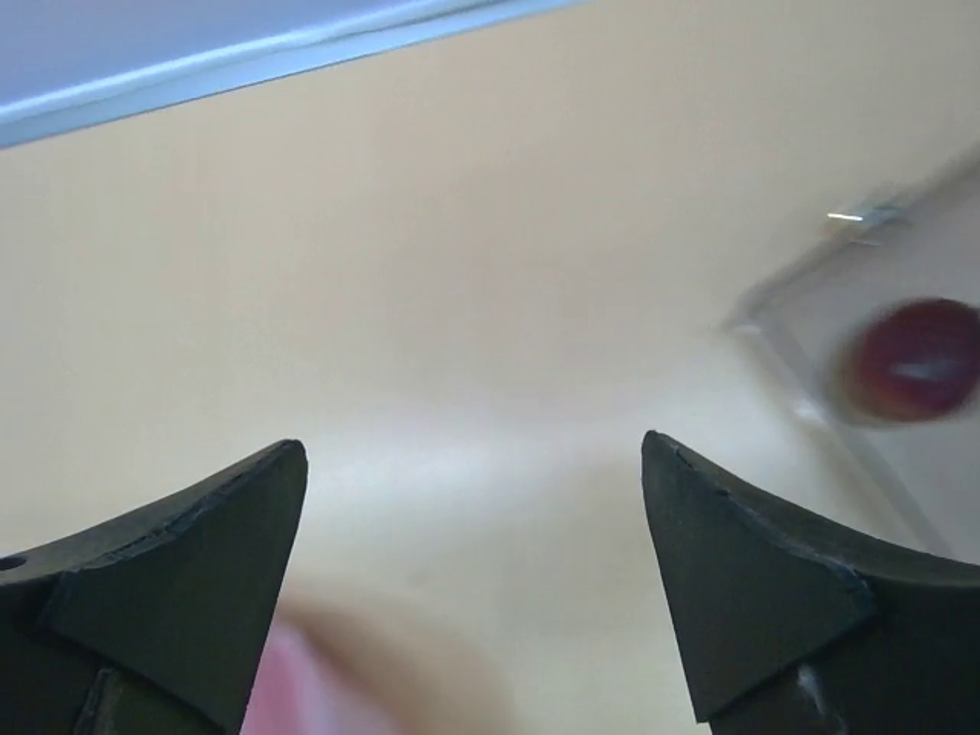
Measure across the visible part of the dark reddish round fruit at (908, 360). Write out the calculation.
Real size ≈ 5.3 cm
Edges: (908, 303), (908, 421)
Size in pixels = 421 - 303 = 118 px
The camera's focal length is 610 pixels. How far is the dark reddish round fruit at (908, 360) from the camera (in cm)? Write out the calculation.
Distance = focal length · real size / size in pixels = 610 · 5.3 / 118 = 27.4 cm
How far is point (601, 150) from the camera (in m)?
0.374
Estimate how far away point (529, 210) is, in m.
0.379
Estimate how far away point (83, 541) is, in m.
0.085
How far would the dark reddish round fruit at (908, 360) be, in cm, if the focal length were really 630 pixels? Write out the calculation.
Distance = focal length · real size / size in pixels = 630 · 5.3 / 118 = 28.3 cm
